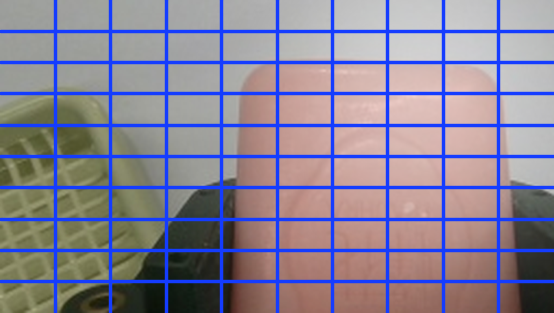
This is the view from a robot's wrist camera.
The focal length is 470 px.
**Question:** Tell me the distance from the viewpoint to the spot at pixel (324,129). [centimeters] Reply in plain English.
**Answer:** The spot at pixel (324,129) lies at roughly 8.3 centimeters from the camera.

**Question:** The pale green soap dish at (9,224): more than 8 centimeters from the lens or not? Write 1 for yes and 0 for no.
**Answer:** 1

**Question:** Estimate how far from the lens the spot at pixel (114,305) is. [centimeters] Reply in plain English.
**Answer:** Along the camera's viewing axis, the spot at pixel (114,305) is 6.6 centimeters out.

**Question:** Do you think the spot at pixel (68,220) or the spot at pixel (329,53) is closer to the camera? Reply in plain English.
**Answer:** Looking at the spot at pixel (68,220) and the spot at pixel (329,53), the camera sits closer to the spot at pixel (68,220).

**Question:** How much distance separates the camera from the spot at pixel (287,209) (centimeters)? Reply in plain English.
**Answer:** From where the picture was taken, the spot at pixel (287,209) is about 8.0 centimeters away.

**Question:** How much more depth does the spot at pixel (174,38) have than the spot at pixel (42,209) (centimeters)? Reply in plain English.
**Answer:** Seen from the camera, the spot at pixel (174,38) lies further off than the spot at pixel (42,209) by about 5.6 centimeters.

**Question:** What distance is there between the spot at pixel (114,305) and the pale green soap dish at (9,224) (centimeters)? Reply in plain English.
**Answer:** The estimated distance from the pale green soap dish at (9,224) to the spot at pixel (114,305) is 14.2 centimeters.

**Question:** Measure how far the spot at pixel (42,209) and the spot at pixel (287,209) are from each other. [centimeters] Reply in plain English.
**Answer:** The direct distance between the spot at pixel (42,209) and the spot at pixel (287,209) works out to 14.1 centimeters.

